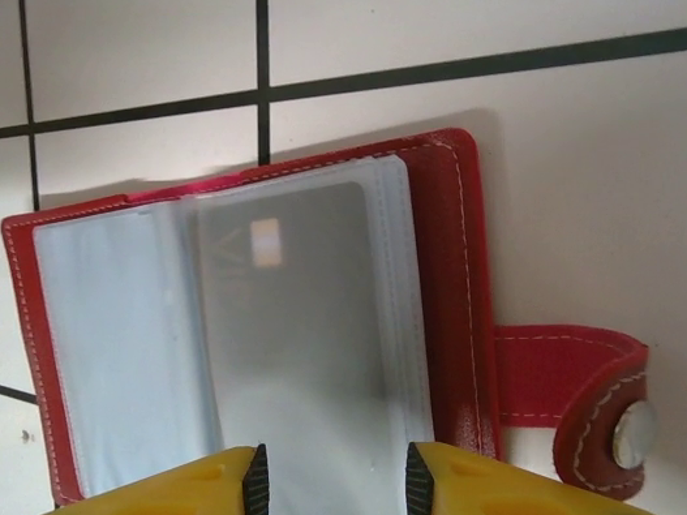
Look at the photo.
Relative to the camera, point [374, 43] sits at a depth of 118mm.
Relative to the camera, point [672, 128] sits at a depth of 94mm.
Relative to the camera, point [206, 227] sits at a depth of 133mm.
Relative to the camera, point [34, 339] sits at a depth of 174mm.
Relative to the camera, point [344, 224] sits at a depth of 116mm.
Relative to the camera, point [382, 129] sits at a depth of 119mm.
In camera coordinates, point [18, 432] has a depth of 196mm.
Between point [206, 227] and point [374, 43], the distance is 60mm.
